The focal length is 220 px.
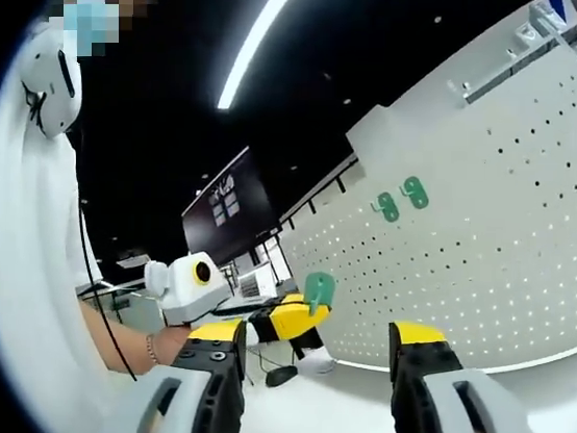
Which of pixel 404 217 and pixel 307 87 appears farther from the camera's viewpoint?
pixel 307 87

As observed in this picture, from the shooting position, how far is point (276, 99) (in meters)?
2.360

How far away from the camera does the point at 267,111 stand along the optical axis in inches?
98.80

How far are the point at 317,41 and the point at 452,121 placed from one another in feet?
7.467

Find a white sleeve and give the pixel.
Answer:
[21, 278]

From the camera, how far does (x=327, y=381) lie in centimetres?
41.1

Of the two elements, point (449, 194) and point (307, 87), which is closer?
point (449, 194)

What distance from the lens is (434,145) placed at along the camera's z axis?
0.721 ft

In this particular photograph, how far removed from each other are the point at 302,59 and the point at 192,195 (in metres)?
2.587

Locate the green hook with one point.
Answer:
(318, 290)

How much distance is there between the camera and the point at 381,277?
1.085 ft

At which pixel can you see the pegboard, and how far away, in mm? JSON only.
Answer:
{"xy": [487, 268], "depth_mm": 181}

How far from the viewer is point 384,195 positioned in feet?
0.985

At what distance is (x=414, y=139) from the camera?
233.3cm

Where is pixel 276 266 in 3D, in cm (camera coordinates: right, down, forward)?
(-33.9, 137.6, 591.5)

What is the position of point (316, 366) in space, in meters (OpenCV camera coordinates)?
(0.066, 0.425, 0.514)

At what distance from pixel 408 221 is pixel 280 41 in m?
2.235

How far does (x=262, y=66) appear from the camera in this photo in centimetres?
190.1

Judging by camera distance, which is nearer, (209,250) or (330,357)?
(330,357)

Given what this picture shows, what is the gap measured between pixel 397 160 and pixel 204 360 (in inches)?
11.99
